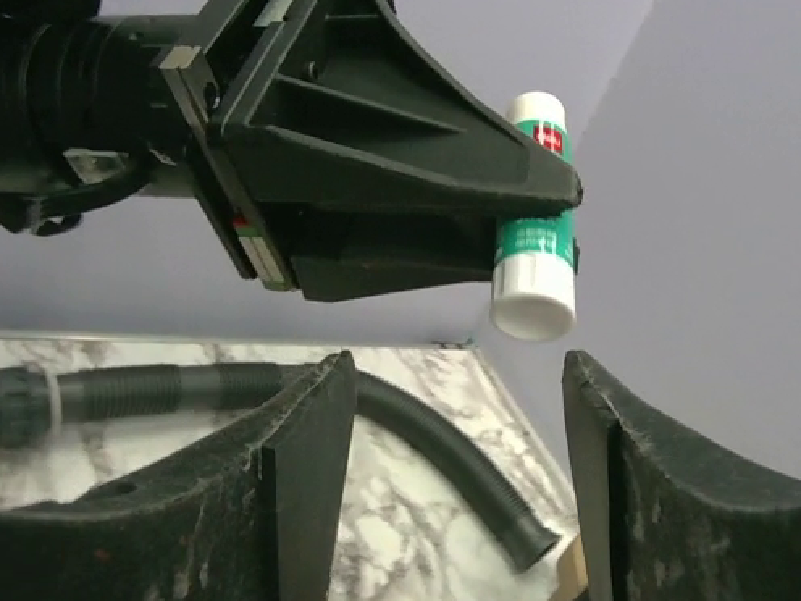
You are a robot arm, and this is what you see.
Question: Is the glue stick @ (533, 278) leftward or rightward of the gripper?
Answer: Right.

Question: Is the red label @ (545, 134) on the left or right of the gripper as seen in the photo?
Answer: Right.

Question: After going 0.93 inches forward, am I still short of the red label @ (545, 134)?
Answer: Yes.

